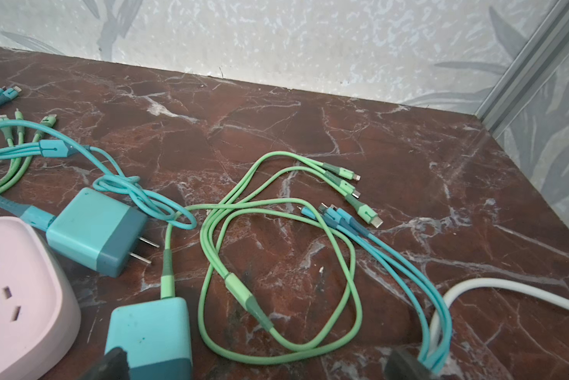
viewer distance to the teal adapter at x=150, y=338 (cm) = 13.4
side offset the teal adapter at x=150, y=338 (cm; count right as positive) = -5.2
